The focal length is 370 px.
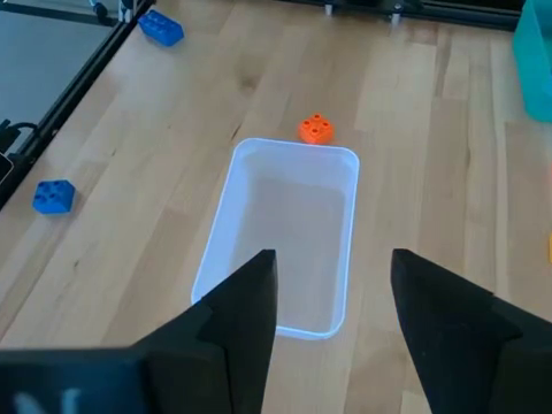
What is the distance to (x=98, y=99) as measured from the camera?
0.534m

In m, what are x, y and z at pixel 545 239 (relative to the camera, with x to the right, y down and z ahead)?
(0.290, 0.035, 0.380)

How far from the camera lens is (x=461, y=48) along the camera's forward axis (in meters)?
0.533

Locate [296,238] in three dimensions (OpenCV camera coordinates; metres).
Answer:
(0.023, 0.034, 0.406)

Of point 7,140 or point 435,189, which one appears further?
point 7,140

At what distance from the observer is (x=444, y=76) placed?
50.9cm

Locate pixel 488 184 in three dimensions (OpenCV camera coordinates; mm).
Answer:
(247, -26, 418)

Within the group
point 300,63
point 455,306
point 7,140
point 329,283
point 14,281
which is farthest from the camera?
point 300,63

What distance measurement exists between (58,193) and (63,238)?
5.0 centimetres

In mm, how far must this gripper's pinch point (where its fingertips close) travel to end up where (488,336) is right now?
52

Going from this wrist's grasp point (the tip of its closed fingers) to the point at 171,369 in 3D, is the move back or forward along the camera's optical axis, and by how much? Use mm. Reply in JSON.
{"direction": "back", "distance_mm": 65}

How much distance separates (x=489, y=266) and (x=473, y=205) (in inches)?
2.86

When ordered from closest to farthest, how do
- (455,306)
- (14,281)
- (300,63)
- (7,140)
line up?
(455,306) → (14,281) → (7,140) → (300,63)

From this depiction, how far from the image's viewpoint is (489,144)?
17.58 inches

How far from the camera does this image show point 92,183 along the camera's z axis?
463 millimetres

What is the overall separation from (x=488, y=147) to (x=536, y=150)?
0.193ft

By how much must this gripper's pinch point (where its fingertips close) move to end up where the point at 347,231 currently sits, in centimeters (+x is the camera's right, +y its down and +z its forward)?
(5.7, 0.7, 28.3)

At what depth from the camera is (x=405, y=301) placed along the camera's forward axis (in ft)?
0.311

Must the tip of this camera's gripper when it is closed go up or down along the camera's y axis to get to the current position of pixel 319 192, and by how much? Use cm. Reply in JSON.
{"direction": "up", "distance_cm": 3.5}

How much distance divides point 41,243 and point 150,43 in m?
0.339

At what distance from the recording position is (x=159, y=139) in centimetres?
49.0

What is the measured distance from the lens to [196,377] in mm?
49

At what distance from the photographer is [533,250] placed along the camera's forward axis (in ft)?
1.232

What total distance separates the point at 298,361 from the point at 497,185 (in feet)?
0.978

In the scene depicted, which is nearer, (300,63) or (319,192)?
(319,192)

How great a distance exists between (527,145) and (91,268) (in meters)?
0.525

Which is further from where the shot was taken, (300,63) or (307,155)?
(300,63)
